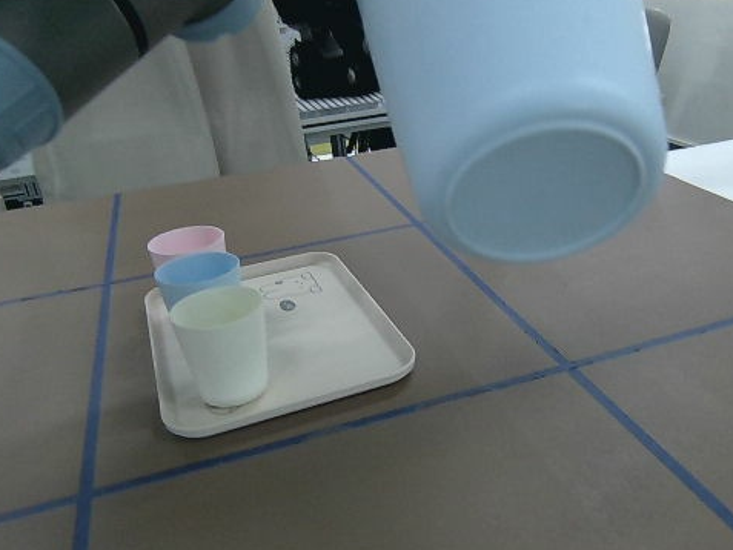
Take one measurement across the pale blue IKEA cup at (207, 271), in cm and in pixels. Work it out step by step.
True span: about 7.8 cm
Endpoints: (158, 288), (239, 260)
Span in pixels = sqrt((239 - 158)^2 + (288 - 260)^2) = 86 px
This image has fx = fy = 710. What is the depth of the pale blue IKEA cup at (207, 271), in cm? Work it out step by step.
Depth = focal length * true span / span in pixels = 710 * 7.8 / 86 = 64.4 cm
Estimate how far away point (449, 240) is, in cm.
27.5
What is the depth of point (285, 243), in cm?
93.7
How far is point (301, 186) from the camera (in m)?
1.157
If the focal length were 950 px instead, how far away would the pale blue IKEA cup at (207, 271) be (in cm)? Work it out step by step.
Depth = focal length * true span / span in pixels = 950 * 7.8 / 86 = 86.2 cm
